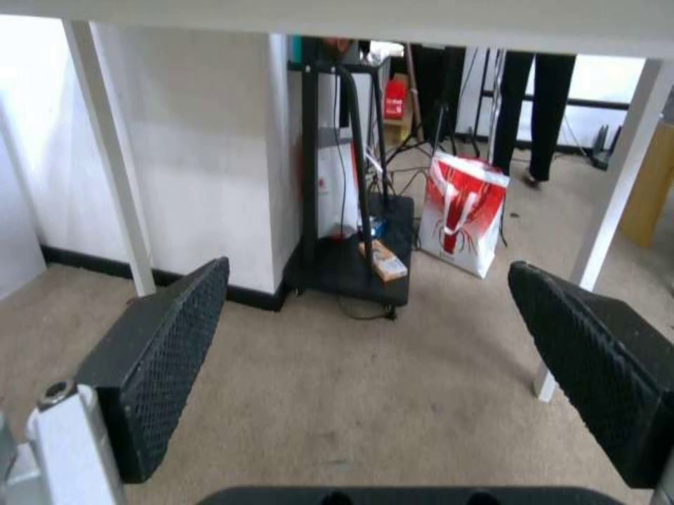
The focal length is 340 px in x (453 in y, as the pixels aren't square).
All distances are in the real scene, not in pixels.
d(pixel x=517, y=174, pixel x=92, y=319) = 231.7 cm
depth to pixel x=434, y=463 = 76.4 cm
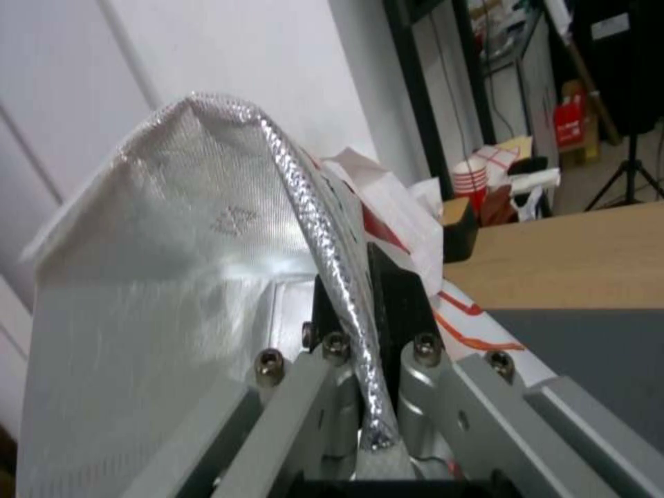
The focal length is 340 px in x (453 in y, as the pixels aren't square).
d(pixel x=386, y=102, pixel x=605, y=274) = 58.2 cm
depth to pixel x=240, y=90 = 105.0 cm
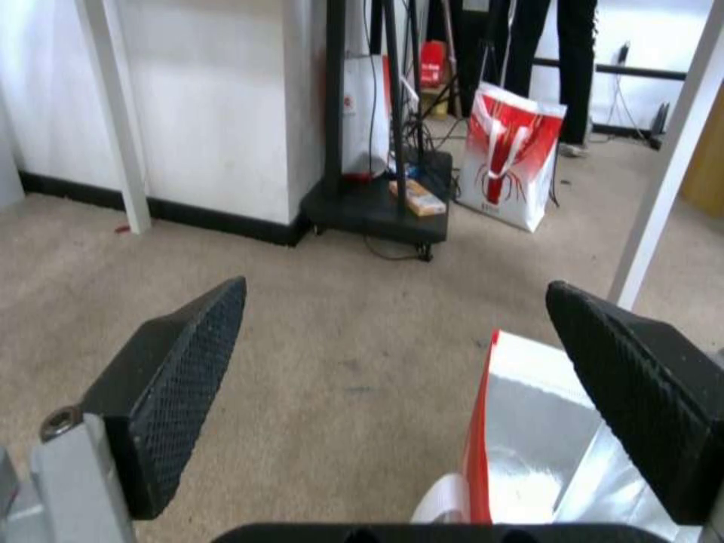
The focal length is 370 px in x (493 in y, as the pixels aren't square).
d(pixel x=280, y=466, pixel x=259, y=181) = 61.3 cm
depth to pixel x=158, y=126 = 98.3 cm
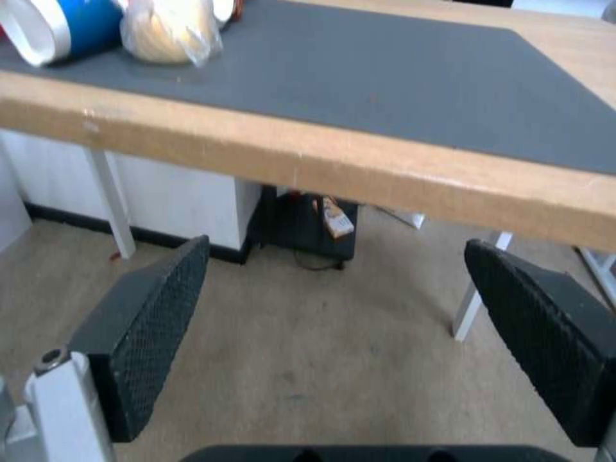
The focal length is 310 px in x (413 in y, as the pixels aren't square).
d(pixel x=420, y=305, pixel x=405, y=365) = 21.8 cm
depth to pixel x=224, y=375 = 90.7 cm
